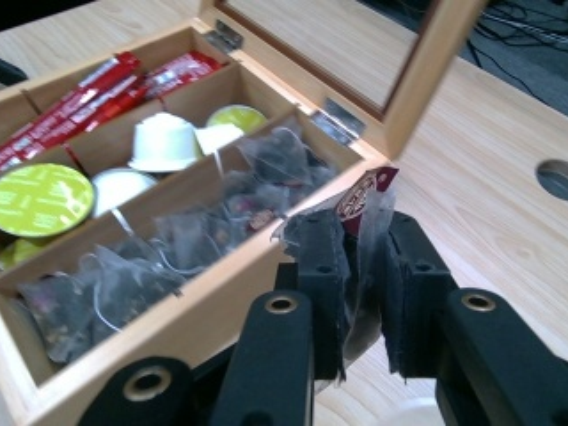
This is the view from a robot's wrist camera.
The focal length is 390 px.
Which side of the cup is the midpoint between the cup and the lid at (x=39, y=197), right or left?
[A] left [B] right

A

For a vector drawn from the lid to the cup in image coordinates, does its horizontal component point right or left?
[A] left [B] right

B

